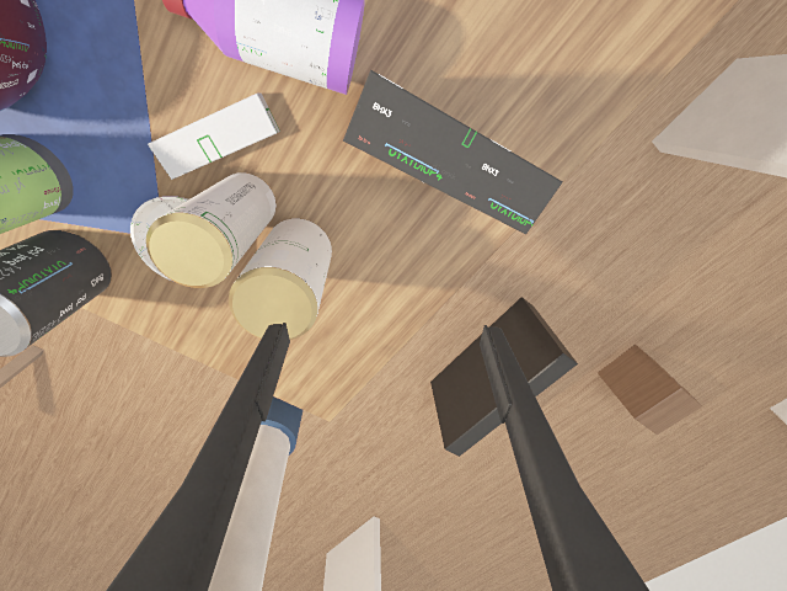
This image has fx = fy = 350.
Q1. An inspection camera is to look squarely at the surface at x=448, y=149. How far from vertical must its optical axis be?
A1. 0 deg.

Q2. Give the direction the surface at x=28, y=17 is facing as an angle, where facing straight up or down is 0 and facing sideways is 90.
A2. 72 deg.

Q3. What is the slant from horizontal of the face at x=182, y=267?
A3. 0 deg.

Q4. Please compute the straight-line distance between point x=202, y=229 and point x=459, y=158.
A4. 6 inches.

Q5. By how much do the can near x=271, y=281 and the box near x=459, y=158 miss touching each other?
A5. 4 inches.

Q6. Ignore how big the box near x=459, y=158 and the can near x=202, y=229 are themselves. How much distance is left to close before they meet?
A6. 4 inches.

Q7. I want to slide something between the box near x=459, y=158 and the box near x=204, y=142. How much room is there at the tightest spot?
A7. 3 inches.

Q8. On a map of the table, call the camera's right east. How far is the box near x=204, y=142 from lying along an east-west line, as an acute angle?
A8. 21 deg.

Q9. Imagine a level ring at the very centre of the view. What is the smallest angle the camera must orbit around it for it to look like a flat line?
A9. 60 deg.

